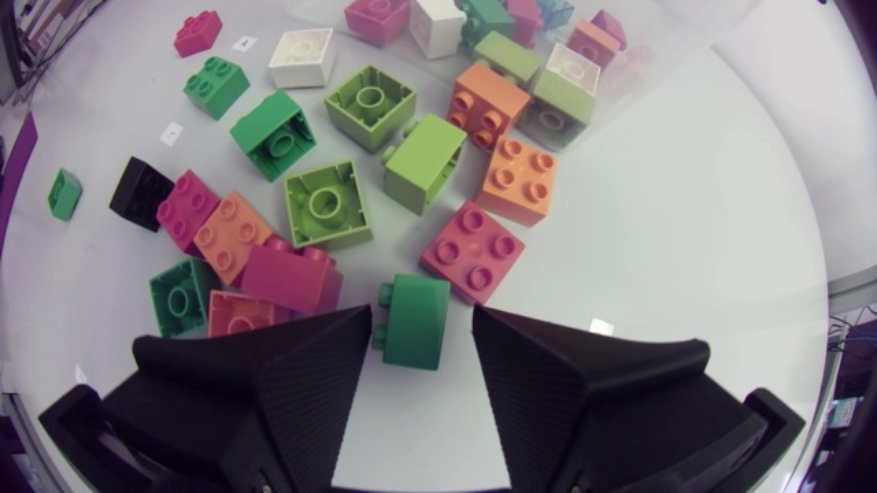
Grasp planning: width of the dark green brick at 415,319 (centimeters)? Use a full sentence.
The dark green brick at 415,319 is roughly 1.9 cm across.
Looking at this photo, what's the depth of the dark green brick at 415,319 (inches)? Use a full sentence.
The dark green brick at 415,319 appears at a camera distance of 4.0 in.
